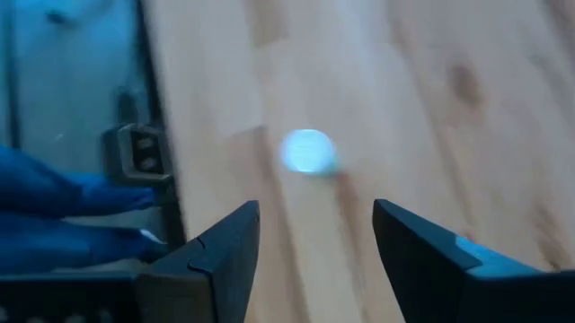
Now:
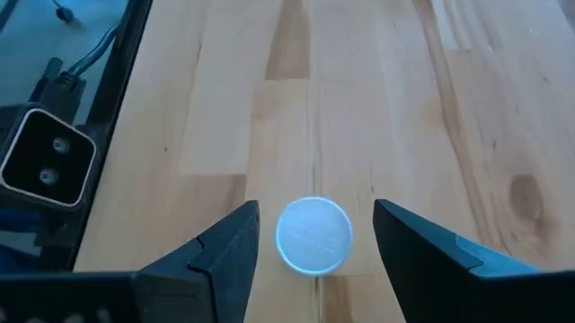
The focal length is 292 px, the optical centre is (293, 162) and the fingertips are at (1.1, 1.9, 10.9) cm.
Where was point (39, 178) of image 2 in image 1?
[142, 167]
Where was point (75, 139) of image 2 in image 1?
[153, 135]
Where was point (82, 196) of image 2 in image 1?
[167, 170]
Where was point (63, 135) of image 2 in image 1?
[149, 136]
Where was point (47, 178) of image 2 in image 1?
[149, 164]
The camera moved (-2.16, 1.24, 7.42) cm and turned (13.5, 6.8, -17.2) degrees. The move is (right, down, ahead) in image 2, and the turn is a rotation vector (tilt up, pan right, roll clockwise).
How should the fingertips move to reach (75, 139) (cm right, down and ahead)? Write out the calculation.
In image 1: (153, 135)
Lens distortion: small
Corrected for the turn = (153, 135) rotated by (-13.5, -6.8, 17.2) degrees = (115, 156)
Disparity in x = 115 - 75 = 40 px
Pixels from centre = 115 - 293 = -178 px
Depth = (focal length * move right - pixels from centre * move ahead) / disparity = (292 * (-2.16) - (-178) * 7.42) / 40 = (-630.72 - (-1320.76)) / 40 = 690.04 / 40 = 17.3 cm
Right of the camera ≈ -13.1 cm
Down from the camera ≈ -1.4 cm
From the fingertips = (right, down, depth) - fingertips = (-13.1, -1.4, 17.3) - (1.1, 1.9, 10.9) = (-14.2, -3.3, 6.4) cm
Between the fingers? no
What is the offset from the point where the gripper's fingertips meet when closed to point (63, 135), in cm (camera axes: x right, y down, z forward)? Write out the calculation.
In image 1: (149, 136)
Lens distortion: small
Corrected for the turn = (149, 136) rotated by (-13.5, -6.8, 17.2) degrees = (110, 155)
Disparity in x = 110 - 63 = 47 px
Pixels from centre = 110 - 293 = -183 px
Depth = (focal length * move right - pixels from centre * move ahead) / disparity = (292 * (-2.16) - (-183) * 7.42) / 47 = (-630.72 - (-1357.86)) / 47 = 727.14 / 47 = 15.5 cm
Right of the camera ≈ -12.4 cm
Down from the camera ≈ -1.5 cm
From the fingertips = (right, down, depth) - fingertips = (-12.4, -1.5, 15.5) - (1.1, 1.9, 10.9) = (-13.5, -3.4, 4.6) cm
Between the fingers? no
